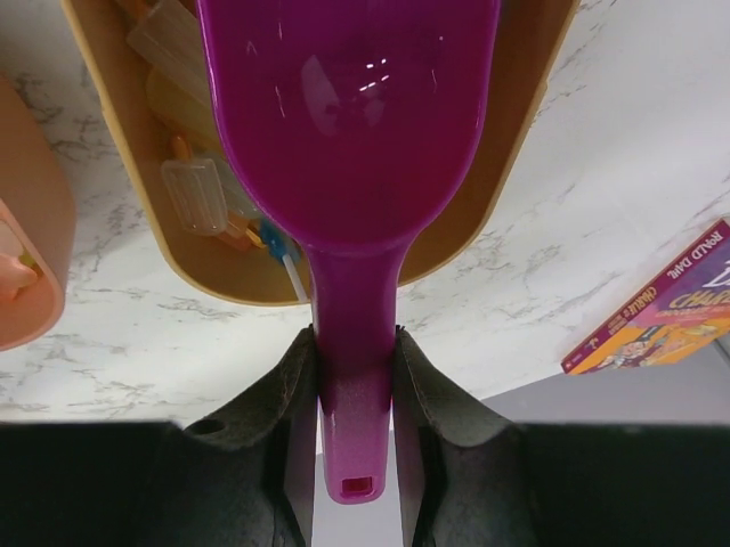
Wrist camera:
Query: nearer the camera? pixel x=349, y=460 or pixel x=468, y=317
Result: Pixel x=349, y=460
Query: I want to know how far pixel x=583, y=298 is from the camera. Answer in mm.
Result: Around 320 mm
Query: Pixel x=556, y=184 vs pixel x=362, y=473, which is nearer the lens?
Result: Pixel x=362, y=473
Query: Distance, pixel x=556, y=184 to pixel x=468, y=317, in mm?
Result: Around 119 mm
Query: Tell me the distance from the viewpoint to pixel x=647, y=62. Answer in mm.
Result: Around 165 mm
Query: Has pixel x=546, y=129 got more than 300 mm of space between it and the camera? Return a boolean.
Result: False
